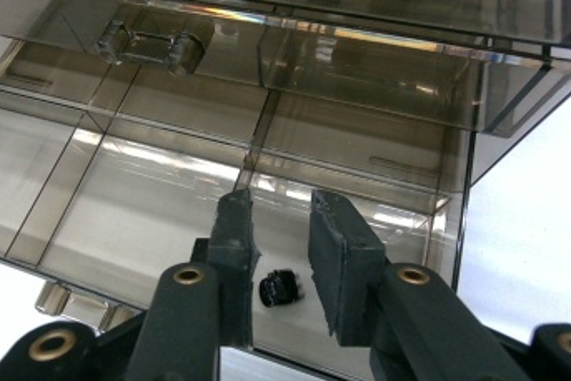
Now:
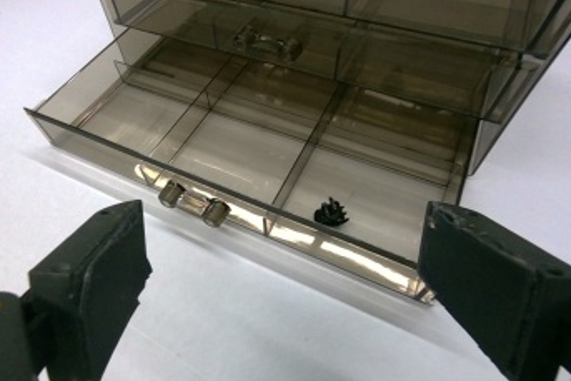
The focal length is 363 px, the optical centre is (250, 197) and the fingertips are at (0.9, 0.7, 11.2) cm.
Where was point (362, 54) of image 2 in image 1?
[291, 50]
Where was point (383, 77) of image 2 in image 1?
[326, 79]
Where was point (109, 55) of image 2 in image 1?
out of view
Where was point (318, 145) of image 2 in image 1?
[257, 172]
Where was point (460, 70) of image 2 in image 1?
[434, 64]
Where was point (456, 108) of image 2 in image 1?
[438, 119]
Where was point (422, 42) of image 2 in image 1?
[375, 32]
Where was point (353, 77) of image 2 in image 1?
[286, 82]
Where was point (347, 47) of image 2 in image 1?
[268, 43]
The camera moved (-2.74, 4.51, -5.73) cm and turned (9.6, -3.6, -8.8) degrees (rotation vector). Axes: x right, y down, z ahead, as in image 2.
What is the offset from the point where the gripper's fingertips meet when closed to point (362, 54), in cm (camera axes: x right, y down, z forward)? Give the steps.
Same point in image 1: (291, 50)
Lens distortion: small
Without the rotation = (291, 50) rotated by (-9.6, 3.6, 8.8) degrees = (328, 125)
Shift in y = 125 - 54 = 71 px
Pixels from centre = 125 - 197 = -72 px
Depth = (focal length × move down - pixels from centre × move ahead) / shift = (363 × 4.51 - (-72) × (-5.73)) / 71 = (1637.13 - 412.56) / 71 = 1224.57 / 71 = 17.2 cm
Right of the camera = (x - centre x) × depth / focal length = (362 - 250) × 17.2 / 363 = 5.3 cm
Down from the camera = (y - centre y) × depth / focal length = (54 - 197) × 17.2 / 363 = -6.8 cm
Offset = (right, down, depth) - fingertips = (5.3, -6.8, 17.2) - (0.9, 0.7, 11.2) = (4.4, -7.5, 6.0) cm
Between the fingers? no
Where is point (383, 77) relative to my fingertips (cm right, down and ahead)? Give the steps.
Same point in image 1: (326, 79)
Lens distortion: small
Without the rotation = (326, 79) rotated by (-9.6, 3.6, 8.8) degrees = (359, 156)
Shift in y = 156 - 77 = 79 px
Pixels from centre = 156 - 197 = -41 px
Depth = (focal length × move down - pixels from centre × move ahead) / shift = (363 × 4.51 - (-41) × (-5.73)) / 79 = (1637.13 - 234.93) / 79 = 1402.2 / 79 = 17.7 cm
Right of the camera = (x - centre x) × depth / focal length = (383 - 250) × 17.7 / 363 = 6.5 cm
Down from the camera = (y - centre y) × depth / focal length = (77 - 197) × 17.7 / 363 = -5.9 cm
Offset = (right, down, depth) - fingertips = (6.5, -5.9, 17.7) - (0.9, 0.7, 11.2) = (5.6, -6.6, 6.5) cm
Between the fingers? no
